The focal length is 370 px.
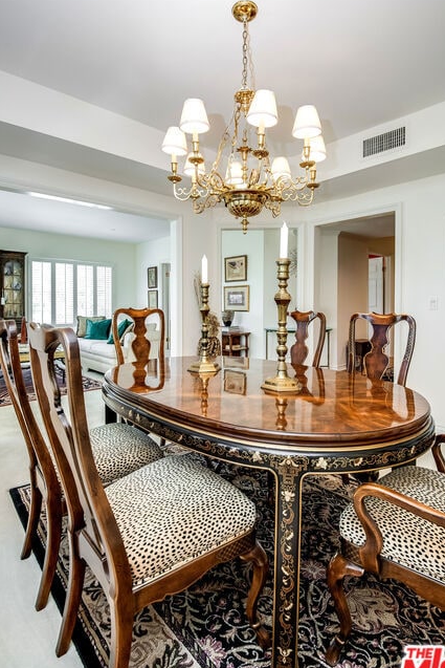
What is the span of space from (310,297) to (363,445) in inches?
135

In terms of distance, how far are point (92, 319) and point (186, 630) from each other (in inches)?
276

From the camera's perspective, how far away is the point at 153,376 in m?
1.90

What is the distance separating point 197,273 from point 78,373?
3.52 meters

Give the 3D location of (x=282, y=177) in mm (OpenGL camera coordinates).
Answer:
(390, 1016, -2378)

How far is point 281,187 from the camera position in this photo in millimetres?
2322

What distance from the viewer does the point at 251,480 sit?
7.50 ft

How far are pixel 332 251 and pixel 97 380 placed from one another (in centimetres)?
432

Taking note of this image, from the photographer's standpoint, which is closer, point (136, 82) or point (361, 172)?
point (136, 82)

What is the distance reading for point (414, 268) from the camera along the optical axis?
138 inches

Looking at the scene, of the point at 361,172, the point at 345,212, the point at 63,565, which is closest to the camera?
the point at 63,565

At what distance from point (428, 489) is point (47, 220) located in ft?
23.0

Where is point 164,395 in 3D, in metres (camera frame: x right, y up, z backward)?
(-0.23, -0.24, -1.47)

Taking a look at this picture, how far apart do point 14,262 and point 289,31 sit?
21.8ft

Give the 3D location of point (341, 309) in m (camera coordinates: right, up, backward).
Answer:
(2.03, 0.41, -6.22)

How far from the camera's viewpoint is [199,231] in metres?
4.27

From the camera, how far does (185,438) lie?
1.22 meters

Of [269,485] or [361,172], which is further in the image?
[361,172]

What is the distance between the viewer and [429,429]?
1.21m

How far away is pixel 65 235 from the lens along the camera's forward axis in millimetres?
7867

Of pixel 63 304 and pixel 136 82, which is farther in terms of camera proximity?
pixel 63 304

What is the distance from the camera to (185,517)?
109cm

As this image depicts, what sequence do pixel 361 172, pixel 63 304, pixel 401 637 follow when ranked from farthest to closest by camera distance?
pixel 63 304 > pixel 361 172 > pixel 401 637
